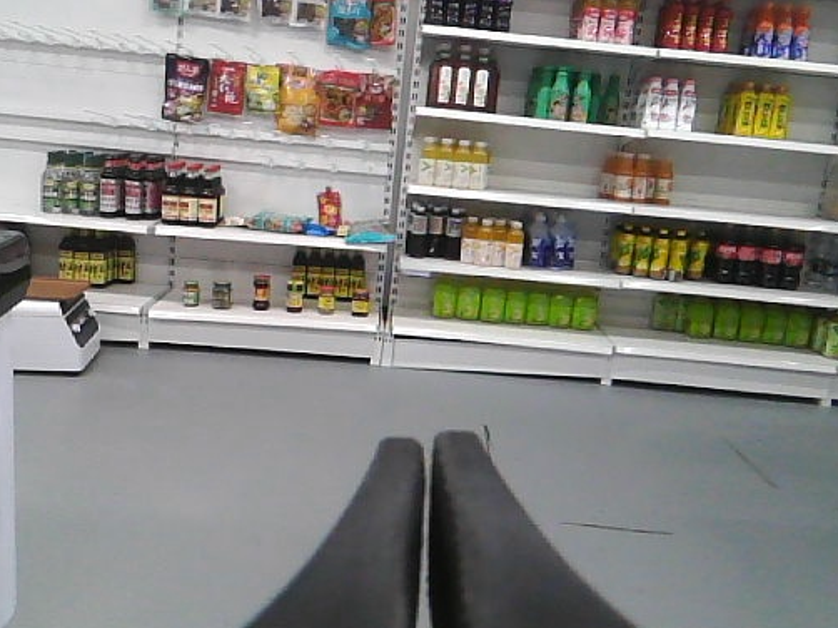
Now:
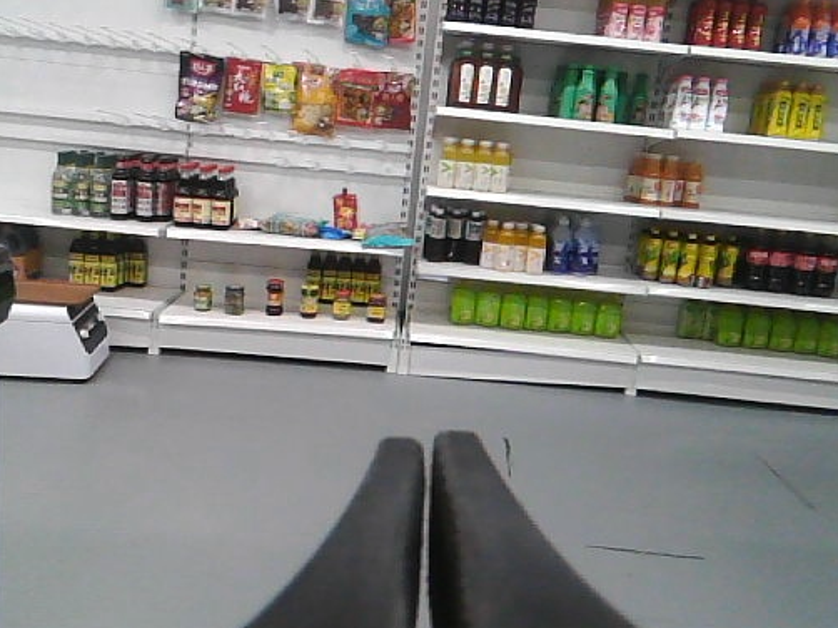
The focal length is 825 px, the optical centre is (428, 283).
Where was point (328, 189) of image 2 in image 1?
[312, 187]
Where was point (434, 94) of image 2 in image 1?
[414, 95]
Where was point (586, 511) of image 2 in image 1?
[561, 492]
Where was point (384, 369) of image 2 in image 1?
[368, 362]
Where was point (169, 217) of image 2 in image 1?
[157, 215]
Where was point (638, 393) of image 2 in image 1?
[613, 382]
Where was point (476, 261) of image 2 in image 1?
[457, 256]
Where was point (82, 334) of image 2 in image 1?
[74, 329]
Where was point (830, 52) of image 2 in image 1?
[792, 54]
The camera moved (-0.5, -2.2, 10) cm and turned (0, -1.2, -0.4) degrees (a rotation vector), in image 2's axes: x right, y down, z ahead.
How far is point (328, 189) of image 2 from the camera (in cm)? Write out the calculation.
Same point in image 1: (312, 187)
Lens distortion: small
Corrected for the turn = (312, 187) rotated by (0, 1.2, 0.4) degrees = (330, 187)
Disparity in x = 330 - 328 = 2 px, too small to triangulate
Depth ~ 329.9 cm
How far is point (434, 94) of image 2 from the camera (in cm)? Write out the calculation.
Same point in image 1: (414, 95)
Lens distortion: small
Corrected for the turn = (414, 95) rotated by (0, 1.2, 0.4) degrees = (433, 95)
Disparity in x = 433 - 434 = -1 px, too small to triangulate
Depth ~ 315.3 cm
